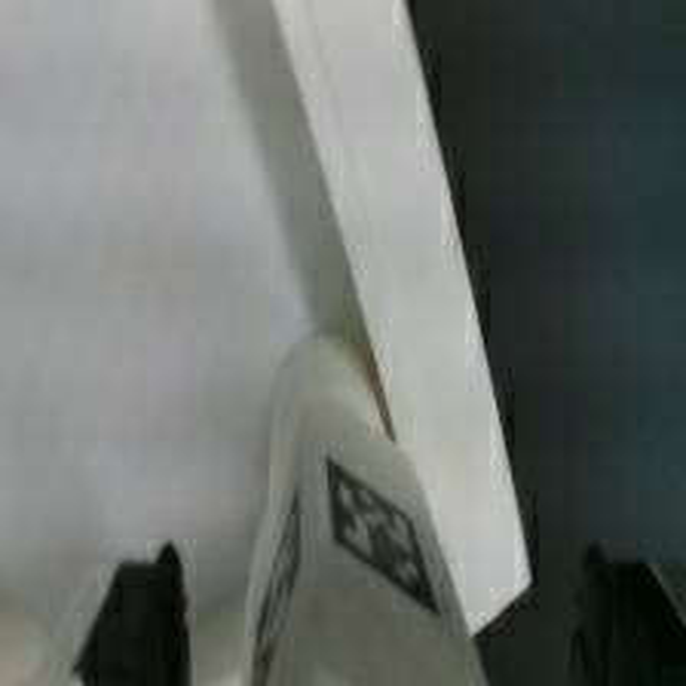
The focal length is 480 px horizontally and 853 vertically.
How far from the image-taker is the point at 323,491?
0.089 m

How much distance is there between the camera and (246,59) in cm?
13.4

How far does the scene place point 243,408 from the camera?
151 mm

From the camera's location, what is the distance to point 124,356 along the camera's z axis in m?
0.144

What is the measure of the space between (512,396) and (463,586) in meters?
0.043

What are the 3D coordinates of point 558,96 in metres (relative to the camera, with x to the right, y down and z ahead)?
(0.064, -0.041, 0.147)

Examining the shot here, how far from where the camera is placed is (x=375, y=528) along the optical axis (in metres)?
0.090

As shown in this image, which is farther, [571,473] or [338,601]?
[571,473]

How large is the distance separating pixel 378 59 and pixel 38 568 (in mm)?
136

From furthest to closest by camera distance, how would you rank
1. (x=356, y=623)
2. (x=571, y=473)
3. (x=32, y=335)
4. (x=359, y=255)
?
(x=571, y=473), (x=32, y=335), (x=359, y=255), (x=356, y=623)

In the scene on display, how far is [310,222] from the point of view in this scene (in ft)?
0.468

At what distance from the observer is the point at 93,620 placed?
7.1 centimetres

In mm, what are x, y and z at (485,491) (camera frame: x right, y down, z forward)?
(38, 24, 135)

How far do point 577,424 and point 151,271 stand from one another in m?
0.141

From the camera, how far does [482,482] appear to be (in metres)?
0.135

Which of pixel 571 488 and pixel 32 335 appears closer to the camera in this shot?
pixel 32 335

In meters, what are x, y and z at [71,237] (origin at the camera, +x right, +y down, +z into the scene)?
(-0.078, -0.016, 0.137)

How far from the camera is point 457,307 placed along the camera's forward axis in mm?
125

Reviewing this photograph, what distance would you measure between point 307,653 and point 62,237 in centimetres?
11.2

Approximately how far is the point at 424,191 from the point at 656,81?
3.41 inches

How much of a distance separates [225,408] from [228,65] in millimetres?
57

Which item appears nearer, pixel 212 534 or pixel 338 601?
pixel 338 601

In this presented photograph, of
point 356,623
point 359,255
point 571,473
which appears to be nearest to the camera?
point 356,623
